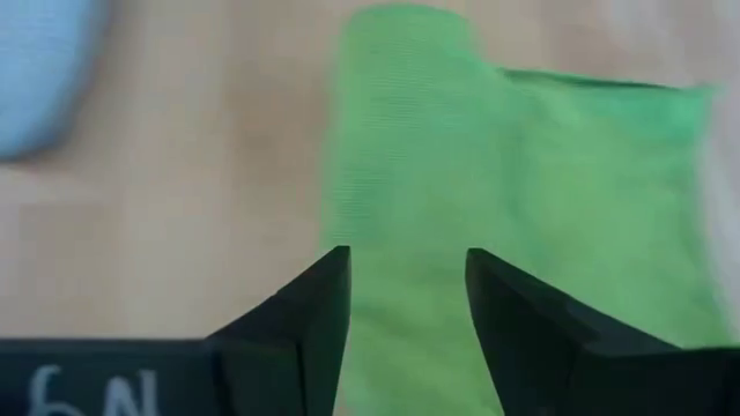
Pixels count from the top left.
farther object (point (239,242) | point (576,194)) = point (576,194)
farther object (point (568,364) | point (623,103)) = point (623,103)
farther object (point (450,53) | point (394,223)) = point (450,53)
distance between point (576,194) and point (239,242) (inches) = 7
